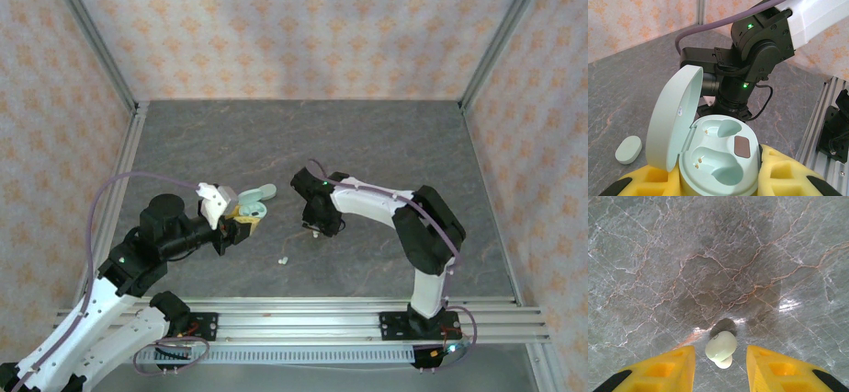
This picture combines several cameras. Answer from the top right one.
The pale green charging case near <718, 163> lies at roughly 79 millimeters from the camera.
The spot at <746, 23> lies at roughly 203 millimeters from the camera.
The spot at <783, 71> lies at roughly 662 millimeters from the camera.
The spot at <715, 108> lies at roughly 302 millimeters from the camera.
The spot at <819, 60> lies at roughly 681 millimeters from the camera.
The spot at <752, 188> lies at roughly 66 millimeters from the camera.
